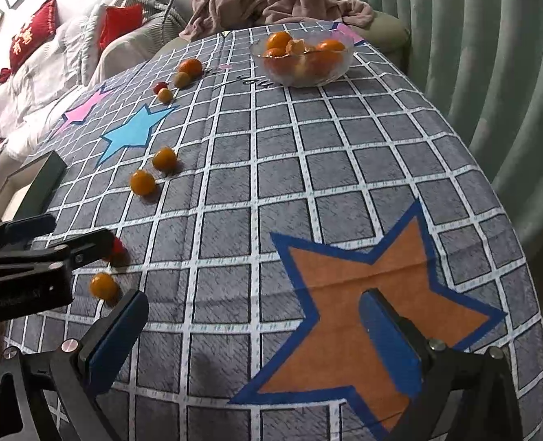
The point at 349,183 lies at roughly 17.2 cm from the camera.
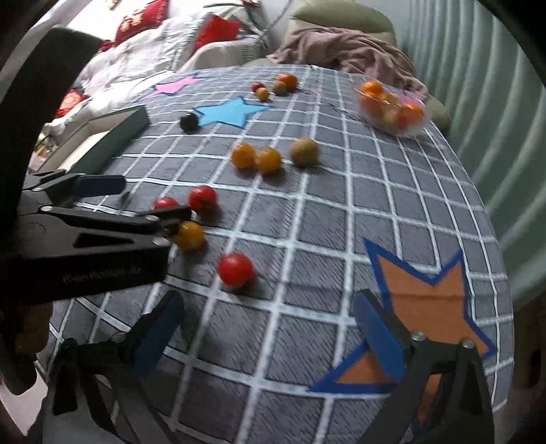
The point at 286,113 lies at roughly 25.2 cm from the camera.
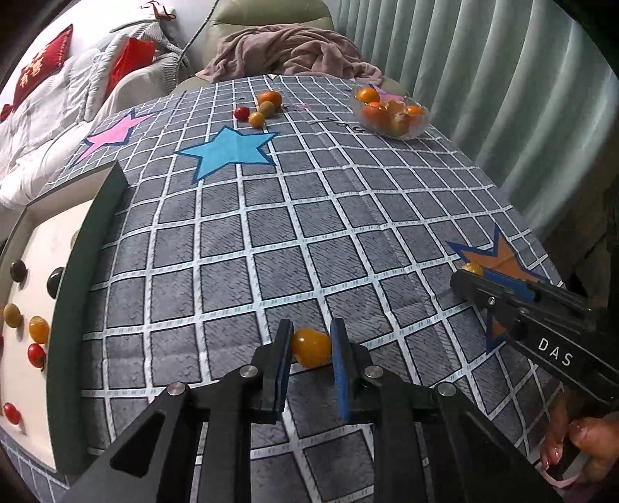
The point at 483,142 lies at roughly 54.2 cm from the camera.
